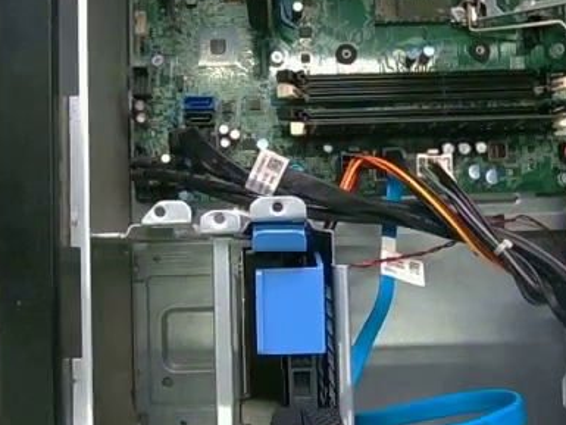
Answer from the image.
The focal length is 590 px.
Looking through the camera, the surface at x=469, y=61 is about 328 millimeters away.
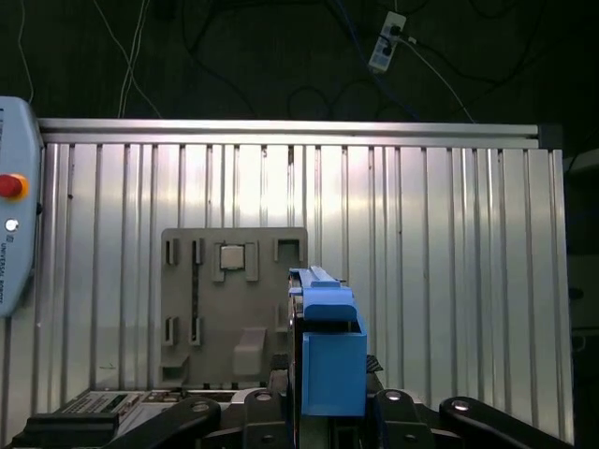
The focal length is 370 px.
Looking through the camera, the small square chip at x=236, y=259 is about 521 millimeters away.
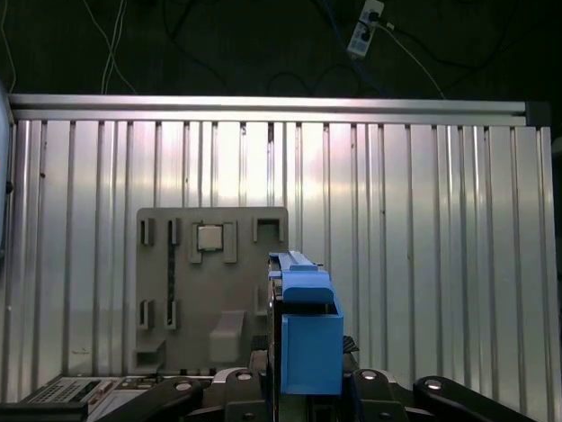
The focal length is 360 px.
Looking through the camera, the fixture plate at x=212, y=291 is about 483 millimeters away.
